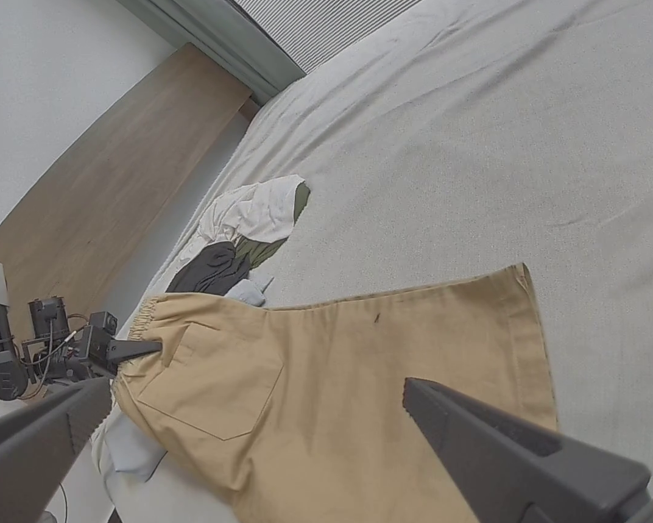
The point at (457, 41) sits 50 cm from the camera.
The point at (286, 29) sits 112 cm from the camera.
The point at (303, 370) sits 33 cm from the camera.
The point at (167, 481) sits 34 cm from the camera.
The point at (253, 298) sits 46 cm from the camera.
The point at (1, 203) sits 62 cm from the camera.
